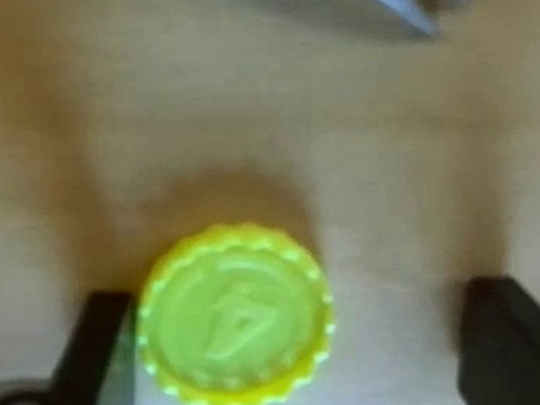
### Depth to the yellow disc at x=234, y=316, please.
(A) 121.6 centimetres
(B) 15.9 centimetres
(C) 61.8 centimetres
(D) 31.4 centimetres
(B) 15.9 centimetres

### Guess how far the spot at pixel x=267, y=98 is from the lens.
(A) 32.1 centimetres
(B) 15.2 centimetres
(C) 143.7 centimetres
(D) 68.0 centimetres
(B) 15.2 centimetres

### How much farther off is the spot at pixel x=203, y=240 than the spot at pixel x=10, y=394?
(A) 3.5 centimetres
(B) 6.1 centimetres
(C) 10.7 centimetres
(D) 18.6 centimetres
(A) 3.5 centimetres

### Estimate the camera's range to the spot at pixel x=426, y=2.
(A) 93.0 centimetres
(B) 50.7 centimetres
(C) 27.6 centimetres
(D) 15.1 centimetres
(D) 15.1 centimetres

